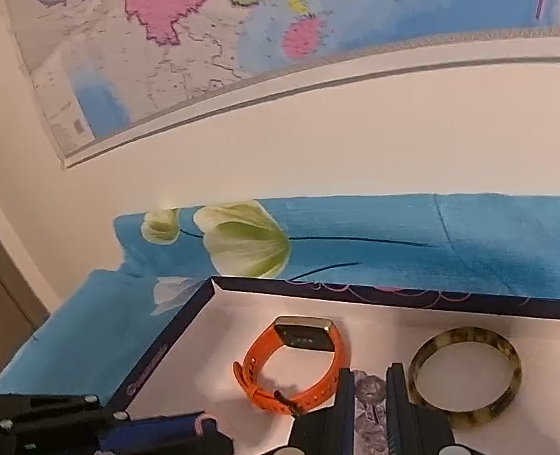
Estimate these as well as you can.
Which is closer to the camera if you compare the point at column 352, row 257 and the point at column 59, row 348? the point at column 352, row 257
i need the depth for the point at column 137, row 53
I need it in centimetres. Roughly is fine. approx. 37 centimetres
What's the distance to the point at column 170, row 315 from the camera position? I need it in centimetres. Roughly is fine. approx. 37 centimetres
Estimate the camera's range to the point at column 404, row 120. I need it in centimetres. Roughly is fine. approx. 27 centimetres
Does the camera see the point at column 286, row 282 at a greater distance than the point at column 101, row 368? True or false? false
Could you tell me how far apart the point at column 101, row 368 and the point at column 352, row 257 really are? I need it in centimetres. Roughly is fine. approx. 25 centimetres
